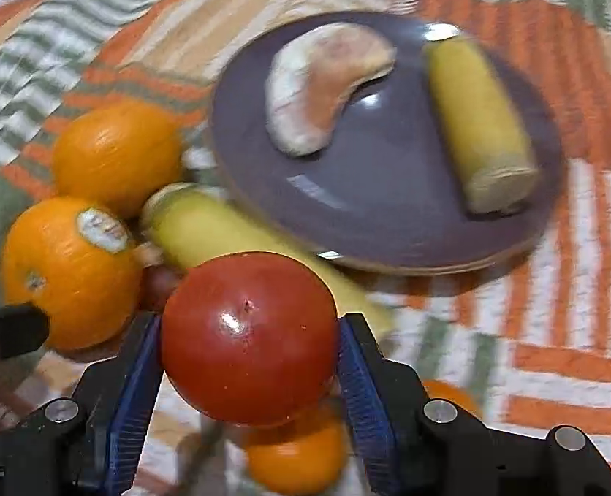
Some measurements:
I want to know how far the surface at (593, 288) is from the camera. Measure in millimeters. Number only.
186
What's the z-distance of the surface at (288, 284) from the camera, in millimeters? Number only.
111
What is the Euclidean distance between the surface at (288, 284) and the surface at (289, 352), in millimeters? Number only.
17
I'd like to know which is nearer the camera: the surface at (254, 475) or the surface at (199, 336).
surface at (199, 336)
Checking: how far is the surface at (289, 352) from my camera right now, in millimeters? Number only.
104
